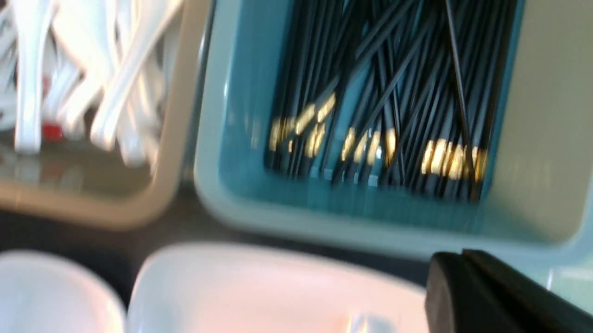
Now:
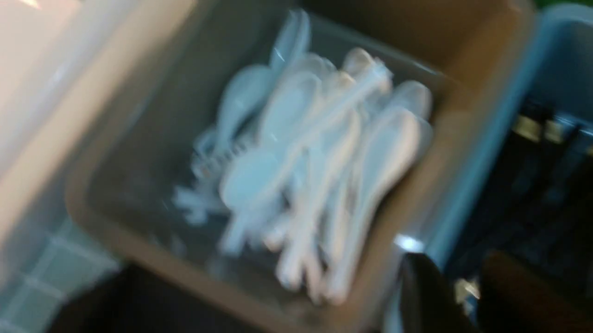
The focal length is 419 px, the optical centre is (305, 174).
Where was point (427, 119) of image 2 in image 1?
out of view
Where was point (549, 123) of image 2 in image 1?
out of view
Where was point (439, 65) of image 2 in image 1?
out of view
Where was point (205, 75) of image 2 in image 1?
out of view
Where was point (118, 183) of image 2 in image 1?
out of view
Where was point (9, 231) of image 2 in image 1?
out of view
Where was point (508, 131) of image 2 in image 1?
out of view
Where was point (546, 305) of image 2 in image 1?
on the gripper
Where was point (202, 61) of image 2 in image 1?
out of view
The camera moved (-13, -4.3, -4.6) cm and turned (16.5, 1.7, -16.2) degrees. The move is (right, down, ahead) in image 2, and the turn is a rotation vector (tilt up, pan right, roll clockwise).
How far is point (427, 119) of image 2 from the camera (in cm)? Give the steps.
In image 1: out of view, so can't triangulate
Estimated depth ≈ 32.7 cm
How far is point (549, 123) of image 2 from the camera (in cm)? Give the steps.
In image 1: out of view, so can't triangulate
Estimated depth ≈ 37.1 cm
